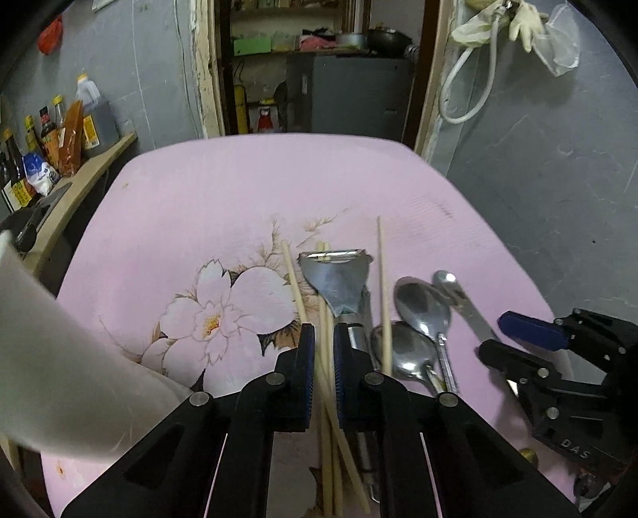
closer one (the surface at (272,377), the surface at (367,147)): the surface at (272,377)
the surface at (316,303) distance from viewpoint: 6 inches
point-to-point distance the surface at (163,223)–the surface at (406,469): 10 inches
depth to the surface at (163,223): 8 inches
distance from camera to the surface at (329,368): 5 inches
